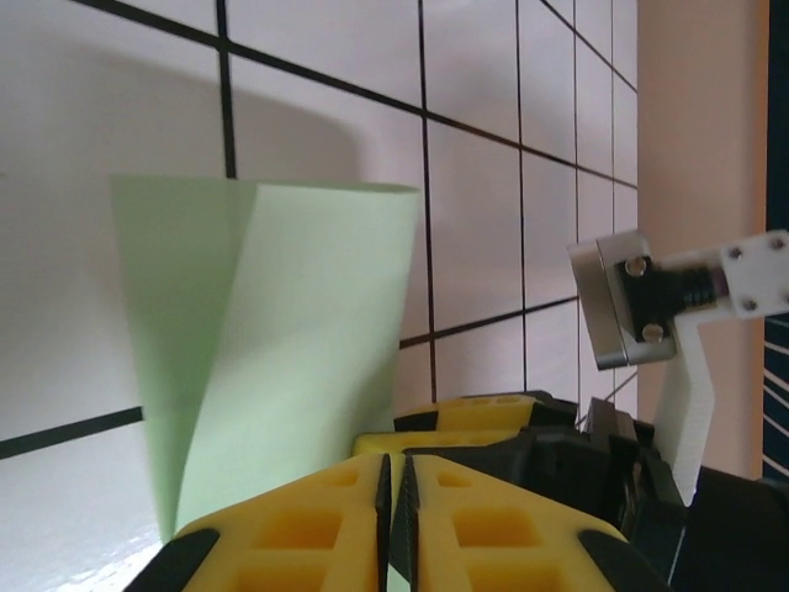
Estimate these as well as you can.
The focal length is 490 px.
To line the gripper up with the paper near x=266, y=286, it needs to move 41 mm to the left.
In the gripper's forward direction, the gap from the tips to the paper near x=266, y=286 measures 68 mm.
